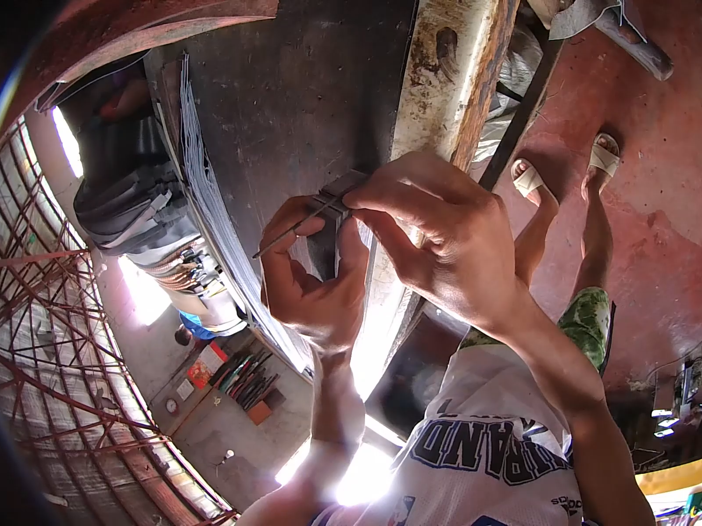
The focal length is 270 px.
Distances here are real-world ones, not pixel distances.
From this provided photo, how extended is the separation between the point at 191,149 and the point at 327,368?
405 millimetres

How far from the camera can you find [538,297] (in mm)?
1134

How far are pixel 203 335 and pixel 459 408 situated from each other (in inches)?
100.89

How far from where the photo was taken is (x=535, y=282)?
1.11m

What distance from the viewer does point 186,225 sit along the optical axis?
0.83 m

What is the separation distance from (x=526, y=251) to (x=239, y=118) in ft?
2.42

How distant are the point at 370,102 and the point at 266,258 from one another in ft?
0.42

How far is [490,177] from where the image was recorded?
45.3 cm

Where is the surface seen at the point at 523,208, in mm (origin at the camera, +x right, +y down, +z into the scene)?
(682, -225, 905)

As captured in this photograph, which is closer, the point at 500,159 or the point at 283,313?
the point at 283,313

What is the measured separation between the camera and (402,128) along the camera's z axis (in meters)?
0.16

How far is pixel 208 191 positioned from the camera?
44.9 centimetres

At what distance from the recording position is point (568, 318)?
41.8 centimetres

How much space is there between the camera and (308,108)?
19.9cm

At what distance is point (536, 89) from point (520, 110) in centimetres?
7.0

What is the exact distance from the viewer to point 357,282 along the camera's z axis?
0.643ft

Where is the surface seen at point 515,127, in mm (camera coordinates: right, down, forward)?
(312, -271, 406)

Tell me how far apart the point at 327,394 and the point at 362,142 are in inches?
9.89

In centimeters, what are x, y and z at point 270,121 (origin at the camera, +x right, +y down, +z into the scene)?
(-8.6, -14.4, 24.2)
